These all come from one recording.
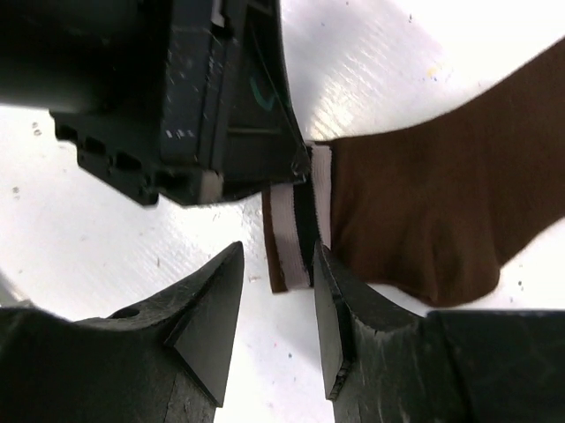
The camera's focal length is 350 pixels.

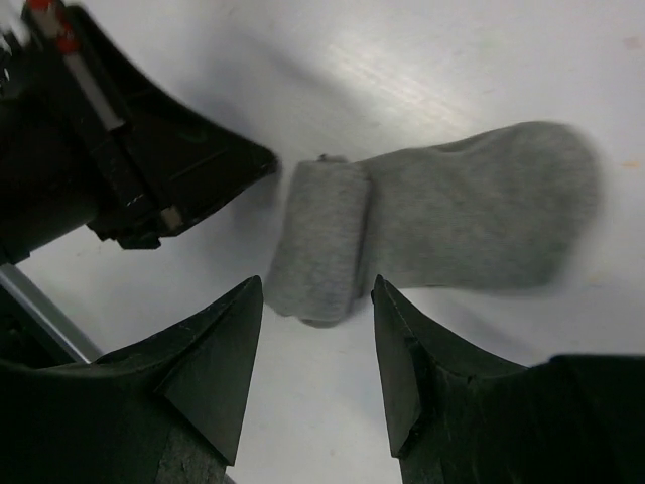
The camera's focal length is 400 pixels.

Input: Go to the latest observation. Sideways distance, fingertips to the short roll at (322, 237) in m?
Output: right by 0.001 m
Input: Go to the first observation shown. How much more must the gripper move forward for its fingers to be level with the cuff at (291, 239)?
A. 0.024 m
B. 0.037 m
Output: A
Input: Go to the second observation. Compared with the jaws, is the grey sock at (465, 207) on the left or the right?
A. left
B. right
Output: B
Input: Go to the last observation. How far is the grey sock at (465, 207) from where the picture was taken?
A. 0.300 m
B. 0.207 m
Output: B
